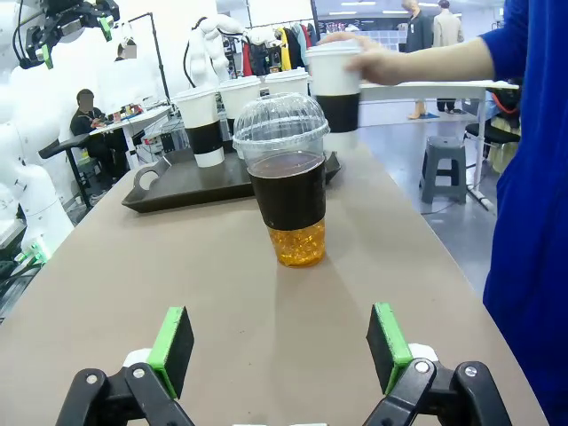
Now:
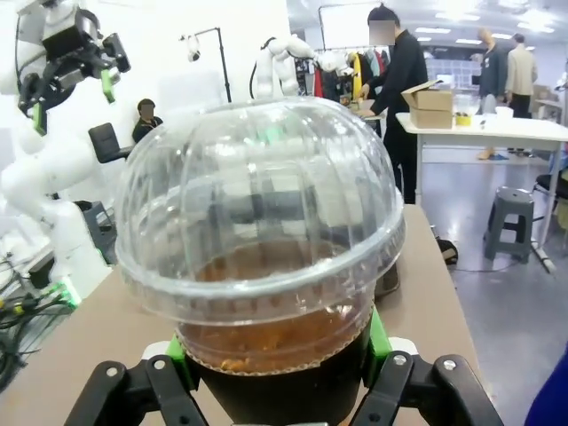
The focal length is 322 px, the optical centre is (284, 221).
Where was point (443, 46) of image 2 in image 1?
[369, 18]
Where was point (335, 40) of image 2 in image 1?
[262, 18]
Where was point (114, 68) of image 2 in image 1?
[110, 16]
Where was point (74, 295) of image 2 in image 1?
[46, 254]
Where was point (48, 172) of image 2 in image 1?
[21, 136]
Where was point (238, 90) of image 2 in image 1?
[172, 70]
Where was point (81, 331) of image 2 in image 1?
[69, 256]
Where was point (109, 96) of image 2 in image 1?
[106, 33]
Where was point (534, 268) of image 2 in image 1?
[472, 207]
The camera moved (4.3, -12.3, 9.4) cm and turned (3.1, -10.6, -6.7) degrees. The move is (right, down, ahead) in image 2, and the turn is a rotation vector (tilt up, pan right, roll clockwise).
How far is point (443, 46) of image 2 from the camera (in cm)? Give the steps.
Match in image 1: (369, 18)
Lens distortion: too large to triangulate
Depth by eye ≈ 406.4 cm
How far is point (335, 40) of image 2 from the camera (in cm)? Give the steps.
Match in image 1: (262, 18)
Lens distortion: too large to triangulate
Depth by eye ≈ 406.6 cm
